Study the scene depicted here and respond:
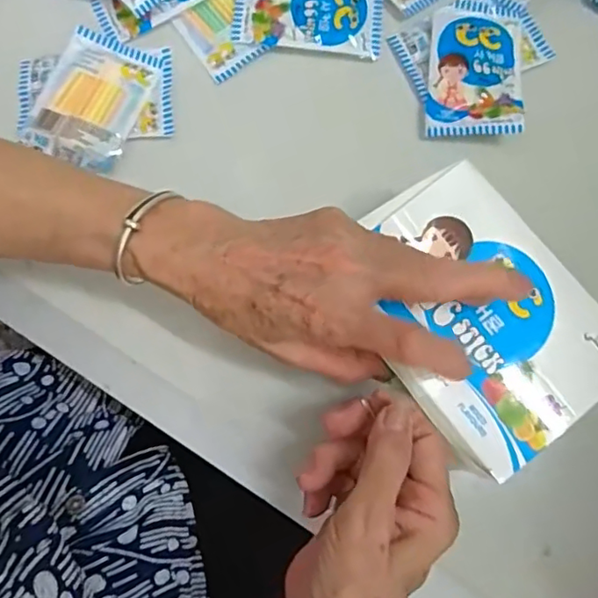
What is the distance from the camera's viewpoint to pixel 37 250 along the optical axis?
291 mm

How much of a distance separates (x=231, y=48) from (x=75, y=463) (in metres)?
0.30

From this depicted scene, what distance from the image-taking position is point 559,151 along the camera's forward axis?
15.44 inches

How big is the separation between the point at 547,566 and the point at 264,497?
175 mm

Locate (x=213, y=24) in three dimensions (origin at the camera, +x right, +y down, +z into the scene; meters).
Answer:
(-0.061, -0.196, 0.398)

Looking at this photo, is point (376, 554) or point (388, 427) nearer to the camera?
point (376, 554)

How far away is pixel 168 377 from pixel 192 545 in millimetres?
139

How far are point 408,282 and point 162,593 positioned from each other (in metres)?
0.28

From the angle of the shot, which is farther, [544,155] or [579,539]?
[544,155]

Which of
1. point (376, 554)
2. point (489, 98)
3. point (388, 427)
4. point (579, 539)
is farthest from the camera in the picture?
point (489, 98)

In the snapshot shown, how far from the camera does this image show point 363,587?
0.24 meters

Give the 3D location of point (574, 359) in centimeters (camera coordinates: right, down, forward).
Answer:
(14.3, 3.1, 29.1)

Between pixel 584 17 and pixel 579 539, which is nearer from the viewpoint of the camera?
pixel 579 539

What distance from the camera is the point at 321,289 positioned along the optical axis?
0.26m

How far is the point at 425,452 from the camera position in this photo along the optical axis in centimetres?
28.0

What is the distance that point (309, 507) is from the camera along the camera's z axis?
29.2cm

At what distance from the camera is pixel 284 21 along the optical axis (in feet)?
1.29

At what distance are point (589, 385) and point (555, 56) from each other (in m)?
0.25

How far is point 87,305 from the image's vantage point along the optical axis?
367 millimetres

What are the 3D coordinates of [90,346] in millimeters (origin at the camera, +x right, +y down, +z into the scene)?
(-131, 30, 360)

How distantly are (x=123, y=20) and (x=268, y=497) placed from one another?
34.0 cm

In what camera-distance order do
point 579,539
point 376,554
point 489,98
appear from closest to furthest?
point 376,554
point 579,539
point 489,98

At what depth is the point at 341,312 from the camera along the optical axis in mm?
254
